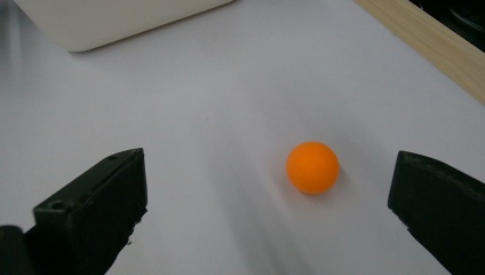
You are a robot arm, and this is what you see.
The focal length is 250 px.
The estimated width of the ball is 4.0cm.
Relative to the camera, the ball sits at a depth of 18.1cm.
